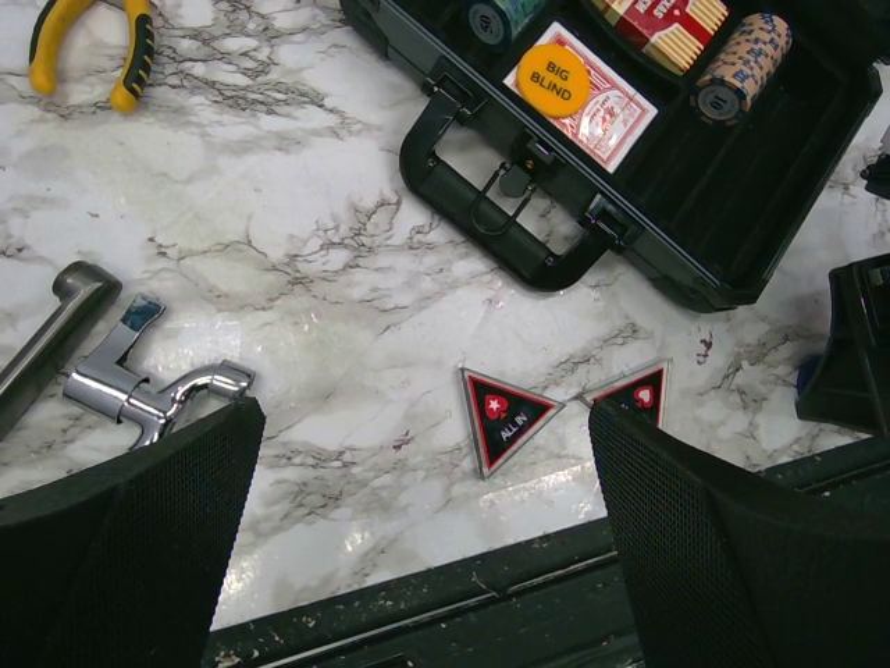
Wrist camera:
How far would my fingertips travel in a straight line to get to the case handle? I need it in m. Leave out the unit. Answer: 0.209
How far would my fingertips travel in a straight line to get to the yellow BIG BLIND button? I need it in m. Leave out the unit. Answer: 0.275
